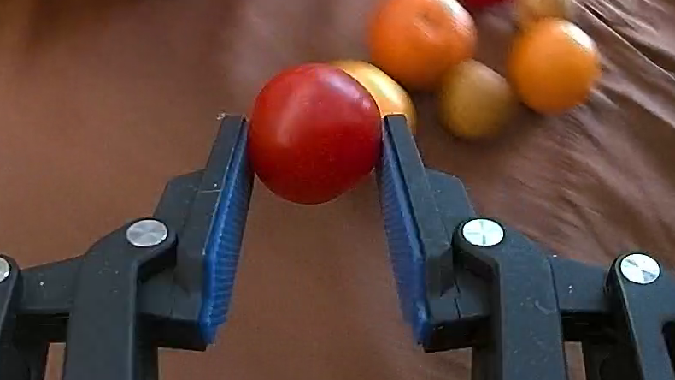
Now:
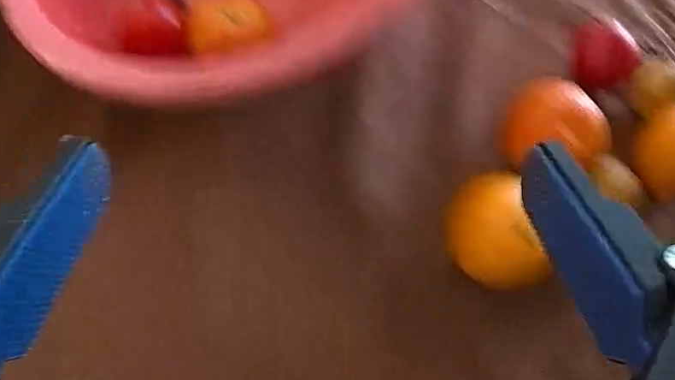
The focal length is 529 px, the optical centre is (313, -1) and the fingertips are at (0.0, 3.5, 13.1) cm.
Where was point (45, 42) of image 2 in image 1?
out of view
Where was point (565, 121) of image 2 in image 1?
[423, 18]
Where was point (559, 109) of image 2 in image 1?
[419, 7]
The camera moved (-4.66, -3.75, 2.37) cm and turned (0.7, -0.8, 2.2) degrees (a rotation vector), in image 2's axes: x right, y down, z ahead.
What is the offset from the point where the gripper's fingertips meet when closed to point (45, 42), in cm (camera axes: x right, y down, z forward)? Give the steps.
Match in image 1: out of view, so can't triangulate
Estimated depth ≈ 17.2 cm
Right of the camera ≈ -9.6 cm
Down from the camera ≈ 1.5 cm
From the fingertips = (right, down, depth) - fingertips = (-9.6, 1.5, 17.2) - (0.0, 3.5, 13.1) = (-9.6, -2.0, 4.1) cm
Between the fingers? no
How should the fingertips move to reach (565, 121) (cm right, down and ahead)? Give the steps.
Match in image 1: (423, 18)
Lens distortion: too large to triangulate
Estimated depth ≈ 17.1 cm
Right of the camera ≈ 9.1 cm
Down from the camera ≈ 4.4 cm
From the fingertips = (right, down, depth) - fingertips = (9.1, 4.4, 17.1) - (0.0, 3.5, 13.1) = (9.1, 0.9, 4.0) cm
Between the fingers? no
